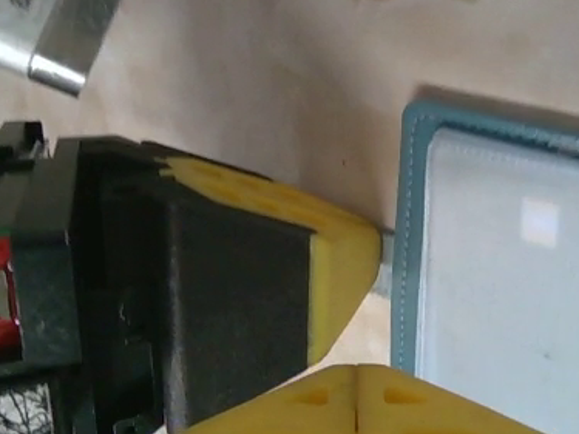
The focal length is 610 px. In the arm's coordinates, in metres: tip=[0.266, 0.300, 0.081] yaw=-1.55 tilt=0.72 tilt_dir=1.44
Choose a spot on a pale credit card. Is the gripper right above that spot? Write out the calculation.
Pale credit card: at (525, 298)
Going straight down, the gripper lands at: (536, 251)
Error right in the picture ≈ -0.001 m
Error up in the picture ≈ -0.013 m
Picture right, in the arm's axes = (cos(yaw), sin(yaw)) = (cos(-1.55), sin(-1.55)) = (0.021, -1.000)
Picture up, in the arm's axes = (-sin(yaw), cos(yaw)) = (1.000, 0.021)
Move = error right * picture right + error up * picture up = -0.001 * (0.021, -1.000) + (-0.013) * (1.000, 0.021) = (-0.013, 0.001) m
Target = tip + move = (0.266, 0.300) + (-0.013, 0.001) = (0.253, 0.301) m
Distance to move = sqrt((-0.013)^2 + 0.001^2) = 0.013 m
Lined up (within 0.02 m)? 0.013 < 0.02, so yes
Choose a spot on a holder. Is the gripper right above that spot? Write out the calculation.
Holder: at (411, 189)
Going straight down, the gripper lands at: (536, 251)
Error right in the picture ≈ -0.036 m
Error up in the picture ≈ 0.005 m
Picture right, in the arm's axes = (cos(yaw), sin(yaw)) = (cos(-1.55), sin(-1.55)) = (0.021, -1.000)
Picture up, in the arm's axes = (-sin(yaw), cos(yaw)) = (1.000, 0.021)
Move = error right * picture right + error up * picture up = -0.036 * (0.021, -1.000) + 0.005 * (1.000, 0.021) = (0.004, 0.036) m
Target = tip + move = (0.266, 0.300) + (0.004, 0.036) = (0.270, 0.336) m
Distance to move = sqrt(0.004^2 + 0.036^2) = 0.036 m
Lined up (within 0.02 m)? 0.036 >= 0.02, so no
